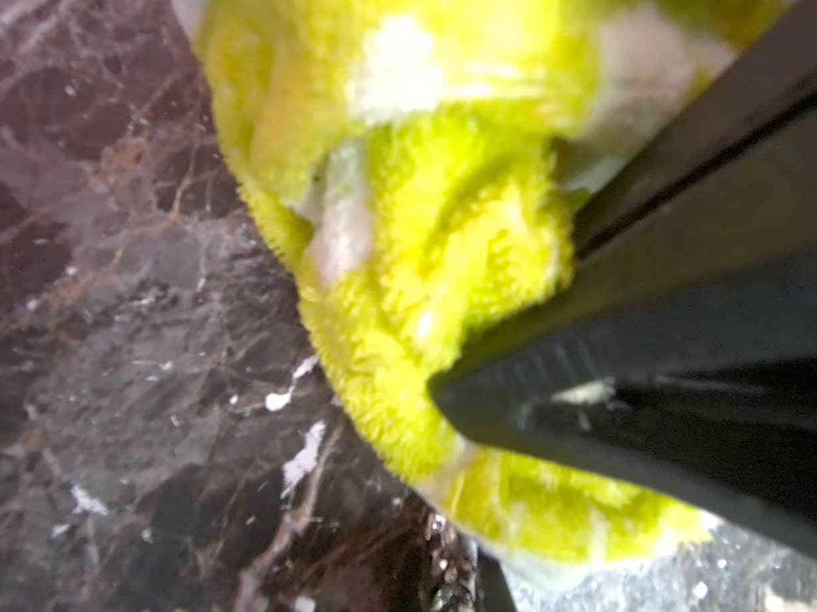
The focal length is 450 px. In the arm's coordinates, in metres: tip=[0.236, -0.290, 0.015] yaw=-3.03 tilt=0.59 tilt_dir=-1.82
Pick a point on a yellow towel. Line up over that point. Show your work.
Yellow towel: at (407, 55)
Spot straight below the gripper: (448, 558)
Offset right in the image ≈ -0.017 m
Offset up in the image ≈ 0.071 m
Image right, in the arm's axes = (cos(yaw), sin(yaw)) = (cos(-3.03), sin(-3.03)) = (-0.994, -0.111)
Image up, in the arm's axes = (-sin(yaw), cos(yaw)) = (0.111, -0.994)
Move = offset right × image right + offset up × image up = -0.017 × (-0.994, -0.111) + 0.071 × (0.111, -0.994) = (0.025, -0.069) m
New position = tip + move = (0.236, -0.290) + (0.025, -0.069) = (0.261, -0.359) m
Length of the move = √(0.025² + (-0.069)²) = 0.073 m
Lined up already (within 0.02 m)? 0.073 ≥ 0.02, so no
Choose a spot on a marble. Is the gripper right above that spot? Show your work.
Marble: at (65, 339)
Spot straight below the gripper: (448, 558)
Offset right in the image ≈ -0.075 m
Offset up in the image ≈ 0.045 m
Image right, in the arm's axes = (cos(yaw), sin(yaw)) = (cos(-3.03), sin(-3.03)) = (-0.994, -0.111)
Image up, in the arm's axes = (-sin(yaw), cos(yaw)) = (0.111, -0.994)
Move = offset right × image right + offset up × image up = -0.075 × (-0.994, -0.111) + 0.045 × (0.111, -0.994) = (0.080, -0.036) m
New position = tip + move = (0.236, -0.290) + (0.080, -0.036) = (0.316, -0.326) m
Length of the move = √(0.080² + (-0.036)²) = 0.088 m
Lined up (within 0.02 m)? 0.088 ≥ 0.02, so no
